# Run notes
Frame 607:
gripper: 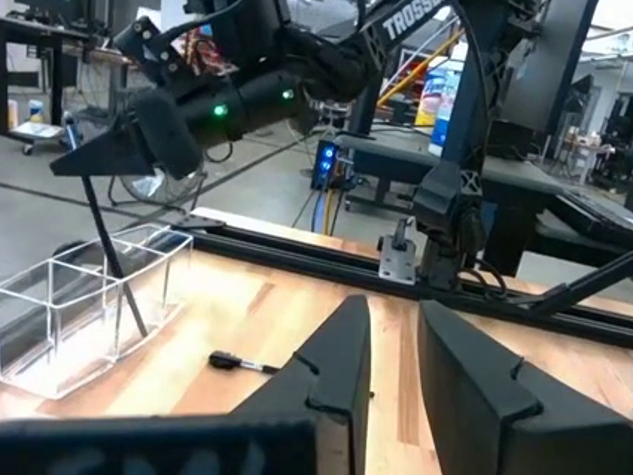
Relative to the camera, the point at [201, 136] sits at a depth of 0.40 metres.
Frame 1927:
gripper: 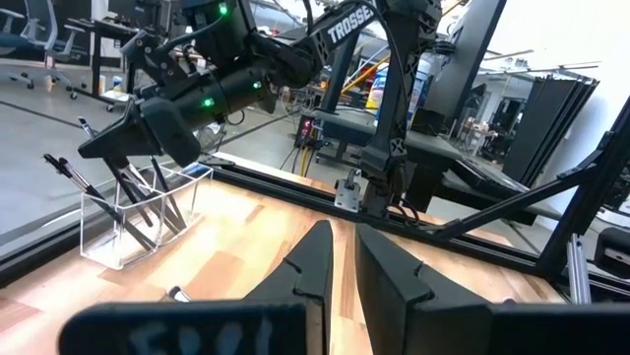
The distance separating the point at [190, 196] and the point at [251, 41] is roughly 0.25 metres.
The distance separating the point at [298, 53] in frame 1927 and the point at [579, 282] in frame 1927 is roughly 0.60 metres.
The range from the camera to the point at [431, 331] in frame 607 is 0.09 metres.
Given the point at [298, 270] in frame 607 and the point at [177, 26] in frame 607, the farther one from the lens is the point at [298, 270] in frame 607.
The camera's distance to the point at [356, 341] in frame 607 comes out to 0.08 metres.
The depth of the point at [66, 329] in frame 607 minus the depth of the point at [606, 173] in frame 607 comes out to -3.60 metres.
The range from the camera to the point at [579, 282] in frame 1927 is 0.55 metres.
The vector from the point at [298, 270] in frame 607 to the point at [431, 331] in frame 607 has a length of 0.57 metres.
